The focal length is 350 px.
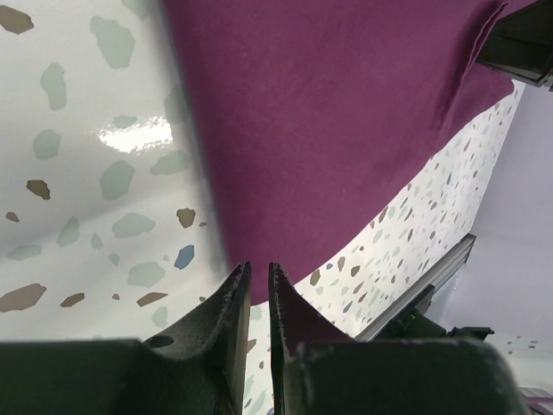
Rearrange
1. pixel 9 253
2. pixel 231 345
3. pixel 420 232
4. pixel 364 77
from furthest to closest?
pixel 420 232 > pixel 364 77 > pixel 9 253 > pixel 231 345

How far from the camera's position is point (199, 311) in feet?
0.30

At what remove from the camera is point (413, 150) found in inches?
13.89

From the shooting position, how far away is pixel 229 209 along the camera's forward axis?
20.7 cm

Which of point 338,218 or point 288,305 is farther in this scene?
point 338,218

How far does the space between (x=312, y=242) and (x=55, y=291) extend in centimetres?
18.3

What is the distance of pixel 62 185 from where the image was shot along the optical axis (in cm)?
14.1

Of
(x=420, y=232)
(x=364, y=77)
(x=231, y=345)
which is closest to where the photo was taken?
(x=231, y=345)

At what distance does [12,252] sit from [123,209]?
45 mm

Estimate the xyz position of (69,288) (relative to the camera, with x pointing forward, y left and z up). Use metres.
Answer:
(0.160, 0.096, -0.037)

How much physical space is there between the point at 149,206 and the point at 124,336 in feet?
0.26

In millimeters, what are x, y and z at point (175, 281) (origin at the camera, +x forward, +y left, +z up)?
(205, 59, -44)

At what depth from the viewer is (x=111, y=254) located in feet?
0.55

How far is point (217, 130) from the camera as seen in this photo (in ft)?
0.58

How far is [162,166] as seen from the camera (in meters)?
0.17

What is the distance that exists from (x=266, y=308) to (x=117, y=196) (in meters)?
0.17

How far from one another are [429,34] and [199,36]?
0.21 m

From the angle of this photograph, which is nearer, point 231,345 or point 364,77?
point 231,345

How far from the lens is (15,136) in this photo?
124 mm

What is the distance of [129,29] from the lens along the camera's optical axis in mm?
135

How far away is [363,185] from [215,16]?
0.667 feet

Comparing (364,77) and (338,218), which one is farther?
(338,218)

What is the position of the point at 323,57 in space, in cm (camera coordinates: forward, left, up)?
(20.9, -2.9, 9.1)
